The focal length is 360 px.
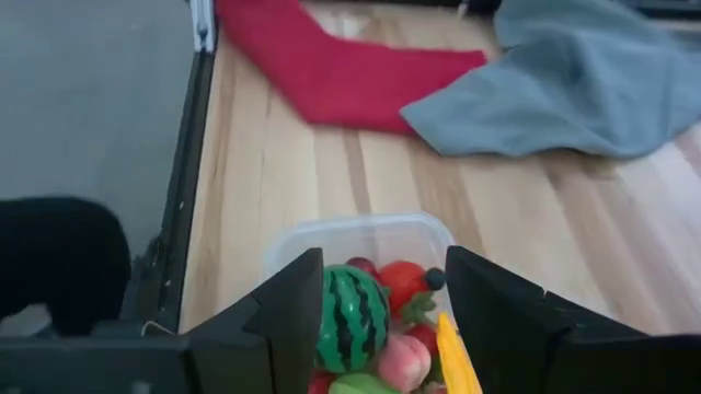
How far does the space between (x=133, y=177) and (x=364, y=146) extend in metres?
0.198

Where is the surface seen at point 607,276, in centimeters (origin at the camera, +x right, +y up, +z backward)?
(21.1, -6.4, -29.2)

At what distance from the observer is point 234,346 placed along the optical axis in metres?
0.046

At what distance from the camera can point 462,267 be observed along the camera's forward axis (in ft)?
0.301

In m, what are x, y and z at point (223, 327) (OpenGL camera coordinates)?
(-0.022, -0.022, -0.060)

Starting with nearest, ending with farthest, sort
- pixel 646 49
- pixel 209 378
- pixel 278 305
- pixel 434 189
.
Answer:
pixel 209 378 → pixel 278 305 → pixel 434 189 → pixel 646 49

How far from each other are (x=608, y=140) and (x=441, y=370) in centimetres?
30.5

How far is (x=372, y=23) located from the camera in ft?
1.450

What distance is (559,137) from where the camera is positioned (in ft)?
1.112

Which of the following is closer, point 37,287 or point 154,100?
point 37,287

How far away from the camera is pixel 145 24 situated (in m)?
0.399

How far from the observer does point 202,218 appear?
27.7 cm

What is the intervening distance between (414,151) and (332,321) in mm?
199

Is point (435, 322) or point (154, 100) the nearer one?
point (435, 322)

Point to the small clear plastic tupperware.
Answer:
[356, 236]

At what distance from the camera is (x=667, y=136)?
38.1 cm

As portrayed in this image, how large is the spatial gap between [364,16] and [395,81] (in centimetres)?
13.1

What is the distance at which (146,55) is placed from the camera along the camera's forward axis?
1.219ft
